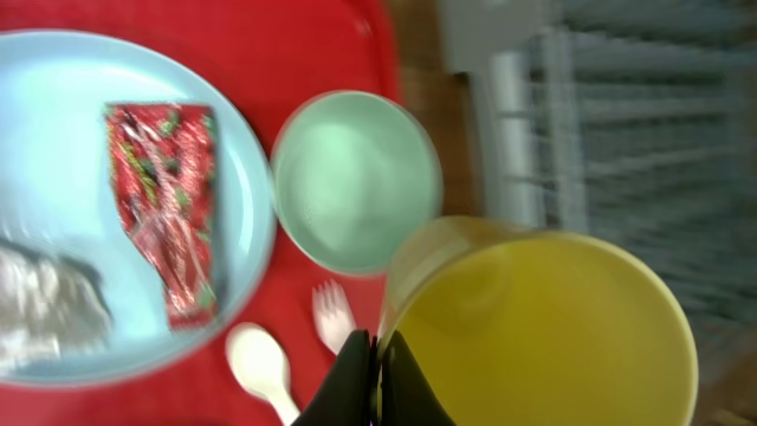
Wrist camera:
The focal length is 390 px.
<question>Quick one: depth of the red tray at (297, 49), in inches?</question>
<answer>10.9 inches</answer>
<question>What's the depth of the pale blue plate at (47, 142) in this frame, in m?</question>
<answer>0.206 meters</answer>
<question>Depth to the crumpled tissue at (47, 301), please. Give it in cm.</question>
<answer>19.3 centimeters</answer>
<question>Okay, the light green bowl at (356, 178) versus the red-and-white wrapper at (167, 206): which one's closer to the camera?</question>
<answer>The red-and-white wrapper</answer>
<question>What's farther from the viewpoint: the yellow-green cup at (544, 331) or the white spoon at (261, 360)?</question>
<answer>The white spoon</answer>
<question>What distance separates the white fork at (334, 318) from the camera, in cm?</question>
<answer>28.2 centimeters</answer>
